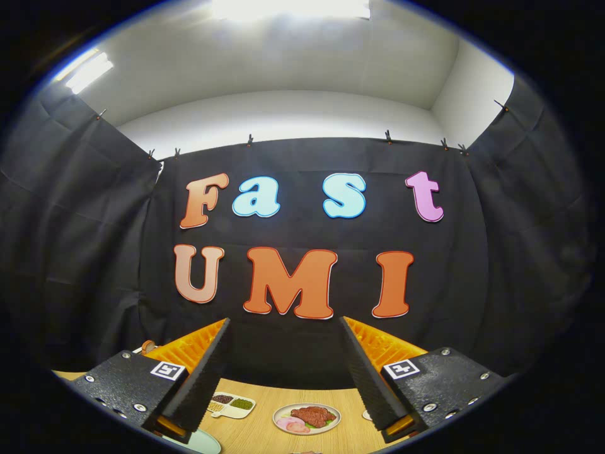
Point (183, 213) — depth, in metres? 0.929 m
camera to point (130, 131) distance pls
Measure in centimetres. 145.5 cm
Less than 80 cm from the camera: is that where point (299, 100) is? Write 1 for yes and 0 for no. 0
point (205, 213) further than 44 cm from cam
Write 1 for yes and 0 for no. 1
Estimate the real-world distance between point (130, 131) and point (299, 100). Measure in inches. 75.2 in
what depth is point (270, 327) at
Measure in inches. 28.3 in
